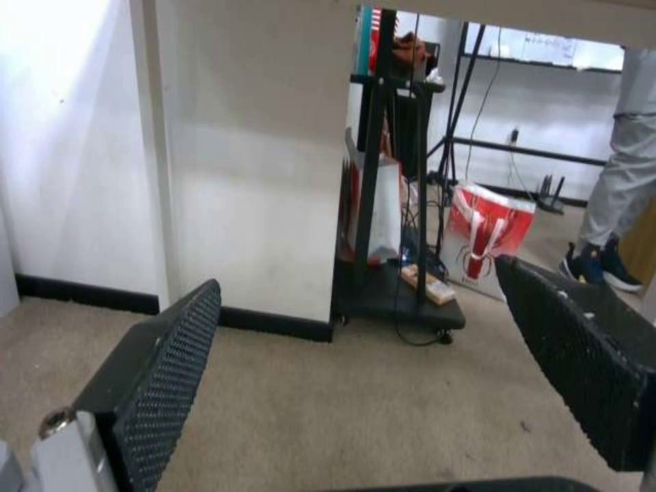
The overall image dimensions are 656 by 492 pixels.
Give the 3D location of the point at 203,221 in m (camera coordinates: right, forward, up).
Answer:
(-0.333, 0.880, 0.062)

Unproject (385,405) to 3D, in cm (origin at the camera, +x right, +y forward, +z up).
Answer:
(13.9, 80.9, -28.0)

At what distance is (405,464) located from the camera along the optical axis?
2.249 feet

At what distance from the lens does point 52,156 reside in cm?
84.8

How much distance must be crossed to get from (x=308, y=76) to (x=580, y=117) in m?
2.912

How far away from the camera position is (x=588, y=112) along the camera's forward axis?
8.829 feet

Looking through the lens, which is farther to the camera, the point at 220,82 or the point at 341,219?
the point at 341,219

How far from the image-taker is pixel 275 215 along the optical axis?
869mm

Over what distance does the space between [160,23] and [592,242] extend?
176.3 cm

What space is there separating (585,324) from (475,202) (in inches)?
52.11

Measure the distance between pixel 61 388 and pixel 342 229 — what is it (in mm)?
837

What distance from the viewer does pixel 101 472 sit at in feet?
0.200

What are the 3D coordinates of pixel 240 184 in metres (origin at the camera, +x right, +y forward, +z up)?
(-0.225, 0.849, 0.129)

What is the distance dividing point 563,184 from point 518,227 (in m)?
2.125

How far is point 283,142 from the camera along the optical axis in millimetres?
815

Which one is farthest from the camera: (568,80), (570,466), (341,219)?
(568,80)

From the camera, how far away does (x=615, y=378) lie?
69mm

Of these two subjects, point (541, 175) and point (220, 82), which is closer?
point (220, 82)

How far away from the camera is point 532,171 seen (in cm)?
281.4

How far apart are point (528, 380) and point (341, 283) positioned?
584 mm

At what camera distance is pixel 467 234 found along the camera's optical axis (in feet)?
4.249

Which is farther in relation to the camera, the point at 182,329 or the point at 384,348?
the point at 384,348

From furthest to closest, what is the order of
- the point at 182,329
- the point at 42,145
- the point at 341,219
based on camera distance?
the point at 341,219, the point at 42,145, the point at 182,329
